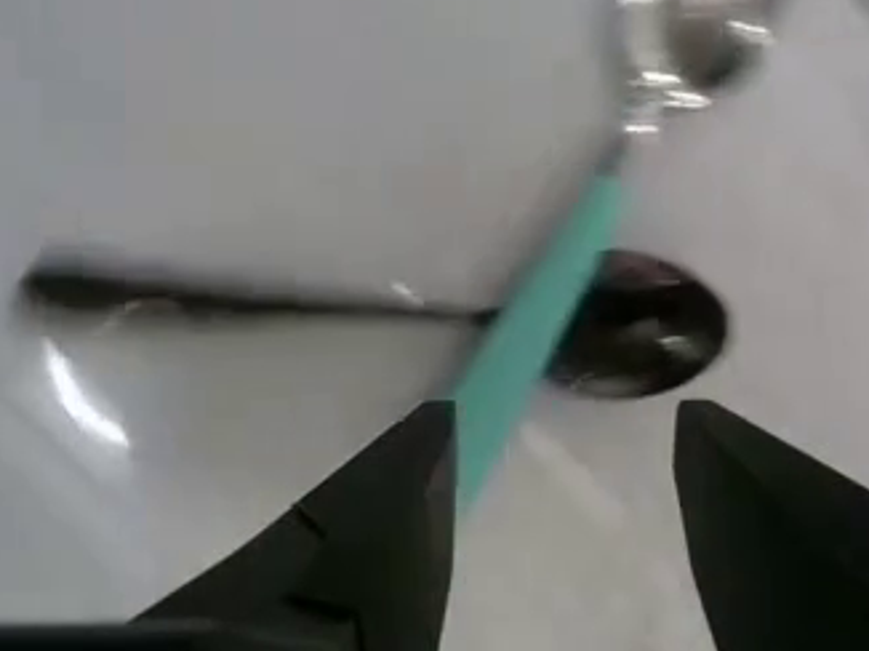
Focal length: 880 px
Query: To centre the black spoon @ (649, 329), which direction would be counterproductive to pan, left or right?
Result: Left.
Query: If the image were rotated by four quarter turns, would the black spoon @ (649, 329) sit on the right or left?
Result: Right.
